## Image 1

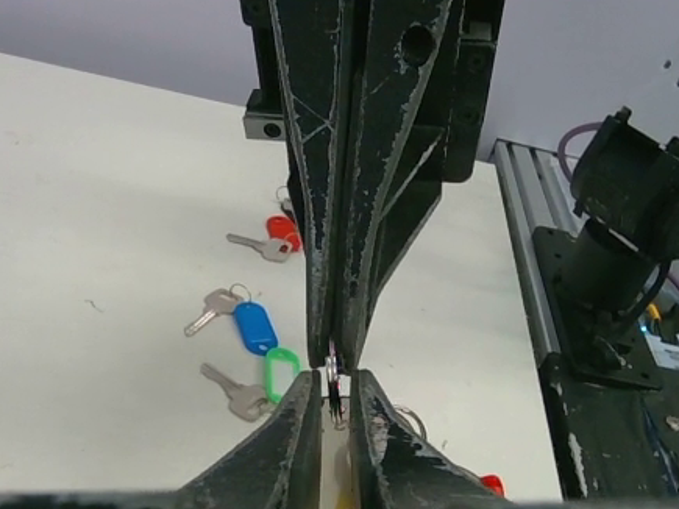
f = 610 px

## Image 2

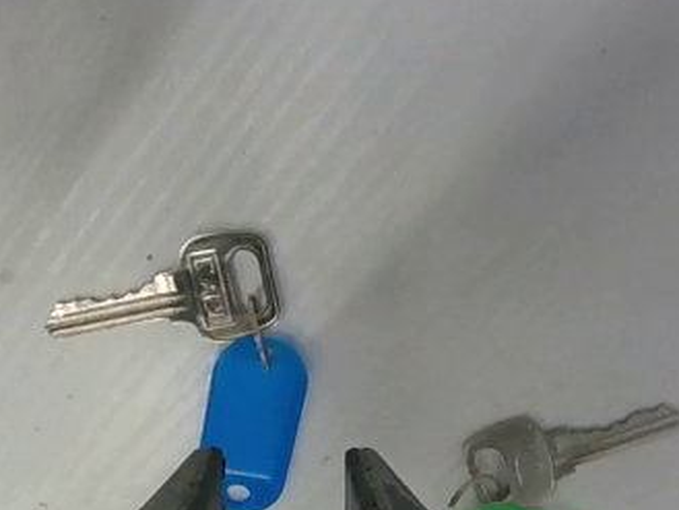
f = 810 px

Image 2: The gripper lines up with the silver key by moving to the left.
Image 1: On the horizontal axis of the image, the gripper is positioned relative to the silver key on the right.
